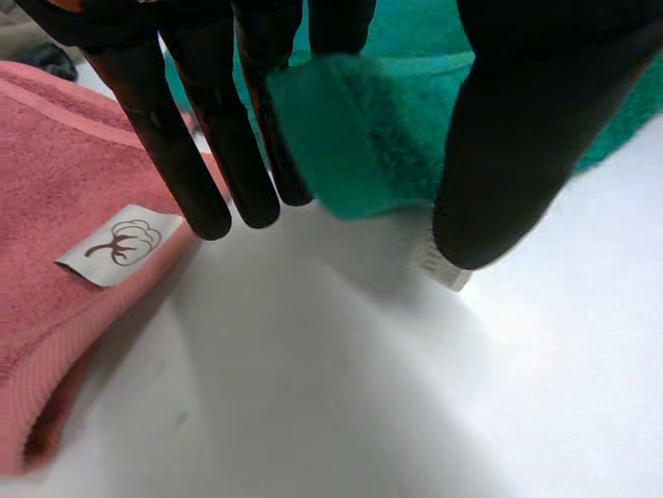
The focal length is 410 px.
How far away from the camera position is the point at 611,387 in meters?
0.12

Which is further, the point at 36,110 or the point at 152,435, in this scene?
the point at 36,110

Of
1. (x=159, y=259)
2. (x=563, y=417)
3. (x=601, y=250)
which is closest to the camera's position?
(x=563, y=417)

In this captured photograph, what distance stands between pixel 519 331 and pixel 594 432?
0.113ft

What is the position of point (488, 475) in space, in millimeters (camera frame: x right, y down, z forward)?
(44, 63, 113)

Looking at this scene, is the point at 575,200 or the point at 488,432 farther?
the point at 575,200

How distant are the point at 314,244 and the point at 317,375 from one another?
0.185ft

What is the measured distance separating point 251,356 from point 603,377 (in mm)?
116

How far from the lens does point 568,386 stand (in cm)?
12.4

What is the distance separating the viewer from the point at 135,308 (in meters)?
0.17

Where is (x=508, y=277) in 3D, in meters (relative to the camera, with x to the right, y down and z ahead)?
(0.064, 0.009, 0.147)

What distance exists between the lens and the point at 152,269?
0.18 metres

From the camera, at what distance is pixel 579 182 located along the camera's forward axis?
0.551 feet

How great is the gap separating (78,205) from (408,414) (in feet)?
0.63

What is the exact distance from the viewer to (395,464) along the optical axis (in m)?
0.12

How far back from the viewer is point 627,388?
0.399ft

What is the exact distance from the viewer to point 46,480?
12.8cm

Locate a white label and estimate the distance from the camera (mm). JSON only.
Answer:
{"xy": [114, 244], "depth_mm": 185}
